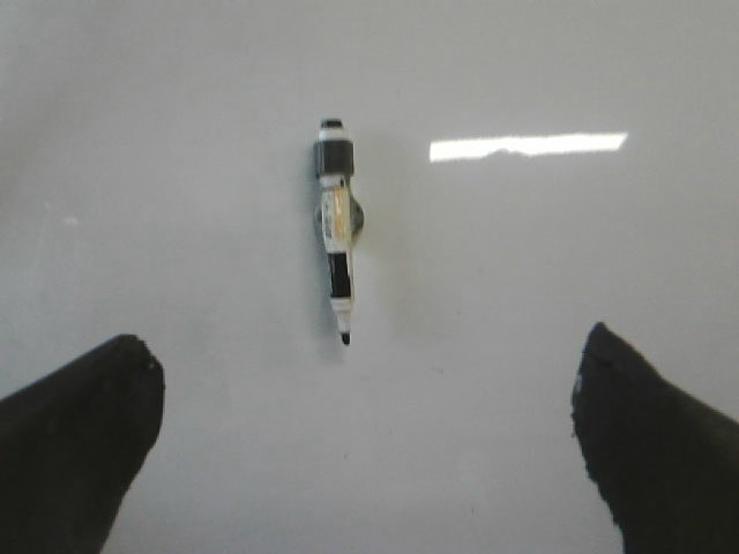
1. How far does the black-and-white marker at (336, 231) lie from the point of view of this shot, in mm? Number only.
335
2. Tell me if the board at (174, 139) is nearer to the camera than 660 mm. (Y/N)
Y
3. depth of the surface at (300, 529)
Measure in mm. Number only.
382
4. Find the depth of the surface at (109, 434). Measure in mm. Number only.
85
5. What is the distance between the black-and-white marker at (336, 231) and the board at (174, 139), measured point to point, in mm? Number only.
122
